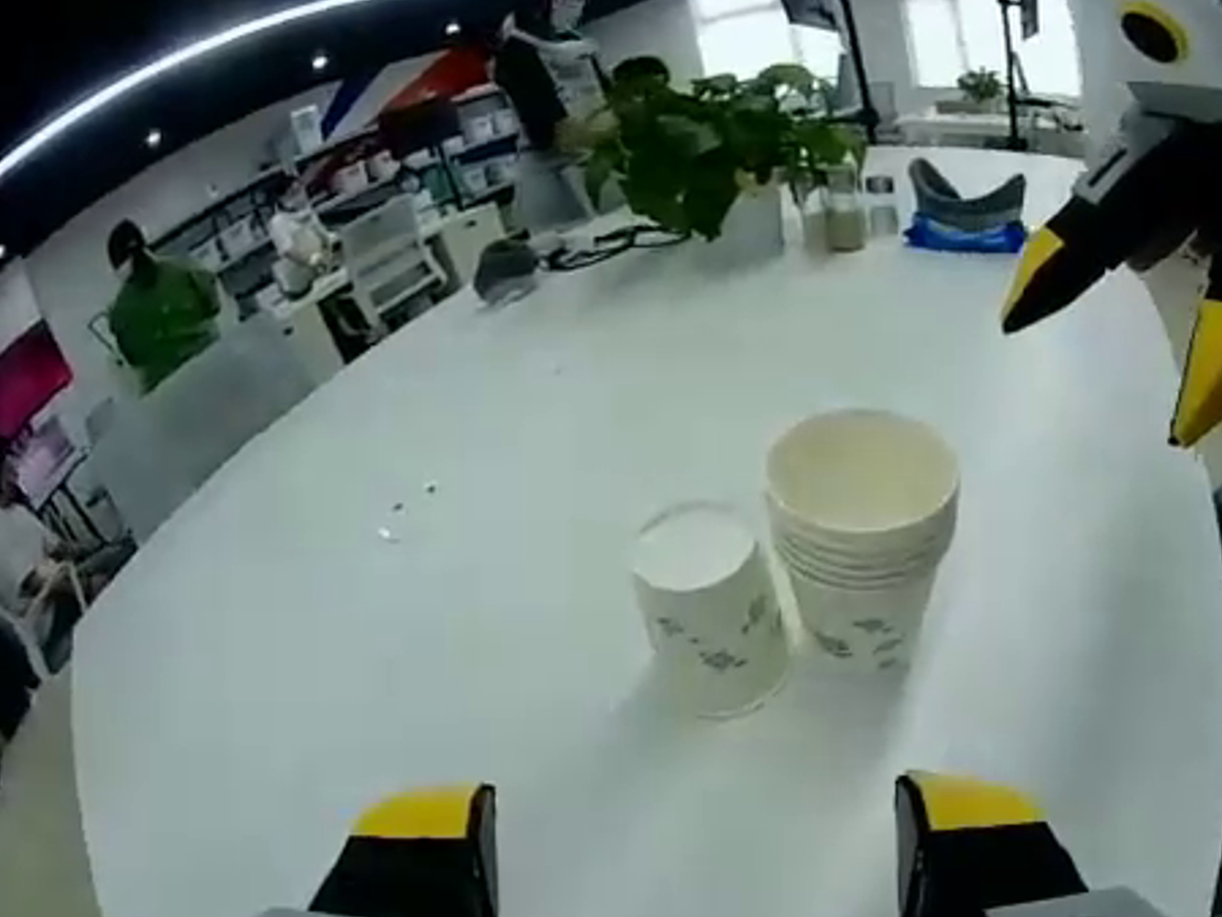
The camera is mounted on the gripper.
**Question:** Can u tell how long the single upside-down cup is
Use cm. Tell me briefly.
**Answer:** 10.1 cm end to end.

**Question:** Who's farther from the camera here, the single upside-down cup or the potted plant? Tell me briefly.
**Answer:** The potted plant is more distant.

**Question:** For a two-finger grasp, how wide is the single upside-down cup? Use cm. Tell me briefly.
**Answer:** My estimate is 5.6 cm.

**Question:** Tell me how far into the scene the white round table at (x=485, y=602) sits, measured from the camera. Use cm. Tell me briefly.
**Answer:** Somewhere near 36.3 cm.

